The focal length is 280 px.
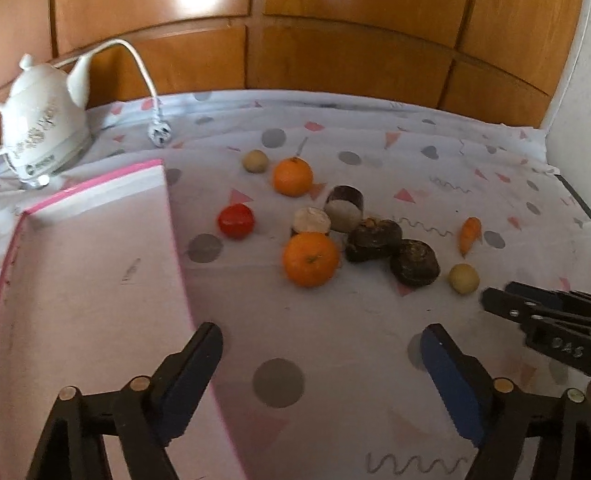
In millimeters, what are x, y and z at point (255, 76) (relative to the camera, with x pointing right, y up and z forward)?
(-73, 278, 422)

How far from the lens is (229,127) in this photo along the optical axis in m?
0.376

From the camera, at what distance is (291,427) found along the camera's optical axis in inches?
5.24

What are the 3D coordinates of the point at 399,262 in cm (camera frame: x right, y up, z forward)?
(8.0, -1.7, 20.7)

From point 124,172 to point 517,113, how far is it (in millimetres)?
801

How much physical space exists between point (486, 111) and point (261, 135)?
530mm

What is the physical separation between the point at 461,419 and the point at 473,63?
62.8cm

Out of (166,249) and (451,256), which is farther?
(451,256)

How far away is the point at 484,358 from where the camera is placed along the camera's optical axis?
0.539 ft

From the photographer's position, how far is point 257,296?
19.4 cm

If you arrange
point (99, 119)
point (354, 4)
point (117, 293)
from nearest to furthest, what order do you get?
point (117, 293), point (354, 4), point (99, 119)

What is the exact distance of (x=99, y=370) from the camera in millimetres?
138

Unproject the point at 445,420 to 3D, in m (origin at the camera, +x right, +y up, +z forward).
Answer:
(0.093, -0.115, 0.133)

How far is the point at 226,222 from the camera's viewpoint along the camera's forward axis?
0.219 meters

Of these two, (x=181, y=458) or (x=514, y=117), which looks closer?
(x=181, y=458)

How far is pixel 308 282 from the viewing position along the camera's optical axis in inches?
7.41

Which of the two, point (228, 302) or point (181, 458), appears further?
point (228, 302)

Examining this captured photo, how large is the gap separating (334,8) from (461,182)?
34.4cm

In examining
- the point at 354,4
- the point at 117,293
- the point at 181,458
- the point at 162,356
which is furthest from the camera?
the point at 354,4

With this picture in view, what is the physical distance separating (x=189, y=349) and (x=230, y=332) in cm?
8.9

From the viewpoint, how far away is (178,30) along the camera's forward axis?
33.5 centimetres

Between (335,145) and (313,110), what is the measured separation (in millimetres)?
115

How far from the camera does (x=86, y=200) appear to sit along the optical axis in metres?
0.236
